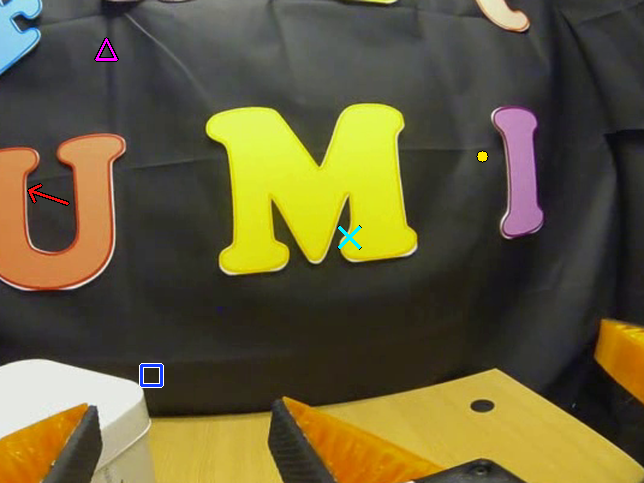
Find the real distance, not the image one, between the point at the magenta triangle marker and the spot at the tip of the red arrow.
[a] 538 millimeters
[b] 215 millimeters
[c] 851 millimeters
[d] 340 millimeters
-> d
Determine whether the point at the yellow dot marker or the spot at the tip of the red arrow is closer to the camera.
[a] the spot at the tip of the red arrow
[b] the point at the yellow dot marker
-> a
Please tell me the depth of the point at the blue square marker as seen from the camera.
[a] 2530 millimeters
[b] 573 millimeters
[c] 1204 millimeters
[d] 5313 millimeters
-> b
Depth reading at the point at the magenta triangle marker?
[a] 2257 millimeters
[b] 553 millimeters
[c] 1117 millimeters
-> b
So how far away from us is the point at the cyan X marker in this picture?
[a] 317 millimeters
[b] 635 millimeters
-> b
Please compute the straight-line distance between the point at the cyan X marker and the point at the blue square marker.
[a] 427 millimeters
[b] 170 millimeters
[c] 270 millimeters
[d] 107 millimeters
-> a
